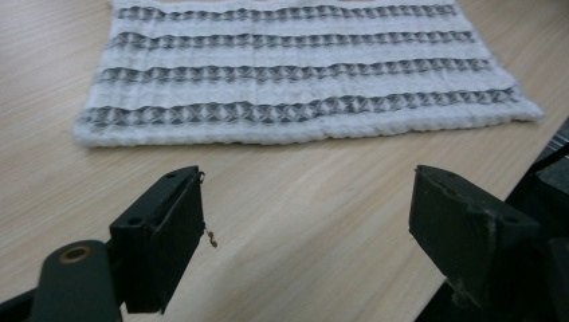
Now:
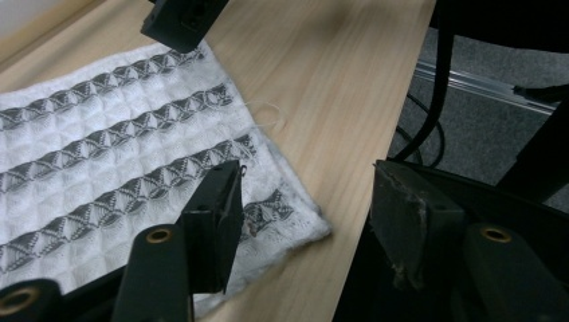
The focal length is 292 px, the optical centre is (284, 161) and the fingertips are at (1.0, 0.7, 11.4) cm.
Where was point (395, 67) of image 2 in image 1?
out of view
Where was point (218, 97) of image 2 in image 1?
[464, 37]
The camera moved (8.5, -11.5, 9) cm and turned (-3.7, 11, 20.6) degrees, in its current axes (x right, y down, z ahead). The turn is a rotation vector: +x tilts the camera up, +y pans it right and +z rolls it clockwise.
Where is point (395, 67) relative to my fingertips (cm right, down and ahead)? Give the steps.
Match in image 1: out of view, so can't triangulate
Depth by eye ~ 16.6 cm
Right of the camera = (x - centre x) * depth / focal length = (395 - 284) * 16.6 / 292 = 6.3 cm
Down from the camera = (y - centre y) * depth / focal length = (67 - 161) * 16.6 / 292 = -5.3 cm
Offset = (right, down, depth) - fingertips = (6.3, -5.3, 16.6) - (1.0, 0.7, 11.4) = (5.3, -6.0, 5.2) cm
Is that point where the fingertips would close? no
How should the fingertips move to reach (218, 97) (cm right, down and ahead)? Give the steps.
Match in image 1: (464, 37)
Lens distortion: small
Without the rotation = (464, 37) rotated by (3.7, -11, -20.6) degrees = (346, -19)
Shift in x = 346 - 218 = 128 px
Pixels from centre = 346 - 284 = 62 px
Depth = (focal length * move right - pixels from centre * move ahead) / shift = (292 * 8.5 - 62 * 9) / 128 = (2482 - 558) / 128 = 1924 / 128 = 15.0 cm
Right of the camera = (x - centre x) * depth / focal length = (218 - 284) * 15.0 / 292 = -3.4 cm
Down from the camera = (y - centre y) * depth / focal length = (97 - 161) * 15.0 / 292 = -3.3 cm
Offset = (right, down, depth) - fingertips = (-3.4, -3.3, 15.0) - (1.0, 0.7, 11.4) = (-4.4, -4.0, 3.6) cm
Is that point where the fingertips would close? no
